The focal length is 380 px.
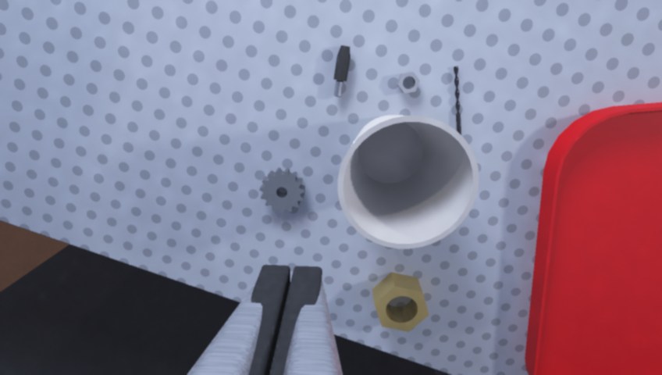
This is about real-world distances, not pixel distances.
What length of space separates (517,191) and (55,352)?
0.682 m

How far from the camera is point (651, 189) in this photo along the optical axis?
0.904 feet

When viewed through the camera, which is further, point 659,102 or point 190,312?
point 190,312

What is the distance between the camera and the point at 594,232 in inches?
11.33

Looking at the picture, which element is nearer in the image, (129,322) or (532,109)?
(532,109)

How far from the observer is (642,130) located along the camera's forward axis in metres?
0.262

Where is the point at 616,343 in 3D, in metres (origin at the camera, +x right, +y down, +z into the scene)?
(0.243, 0.133, 0.321)

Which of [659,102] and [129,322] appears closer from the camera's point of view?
[659,102]

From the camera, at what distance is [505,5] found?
24.2 cm

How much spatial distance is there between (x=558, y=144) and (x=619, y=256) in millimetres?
111

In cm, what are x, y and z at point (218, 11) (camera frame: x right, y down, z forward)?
(-7.4, -11.5, 24.7)

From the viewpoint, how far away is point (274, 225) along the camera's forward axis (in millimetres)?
296

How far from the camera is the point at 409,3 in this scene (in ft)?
0.796

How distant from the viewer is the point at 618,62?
0.251m

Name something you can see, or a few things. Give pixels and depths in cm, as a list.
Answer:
- nut (414, 83): 25.3 cm
- cup (407, 181): 27.2 cm
- plug (341, 69): 24.8 cm
- gear (286, 183): 27.4 cm

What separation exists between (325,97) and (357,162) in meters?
0.050

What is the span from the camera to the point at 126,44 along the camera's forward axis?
10.05 inches

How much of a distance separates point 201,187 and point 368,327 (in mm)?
182
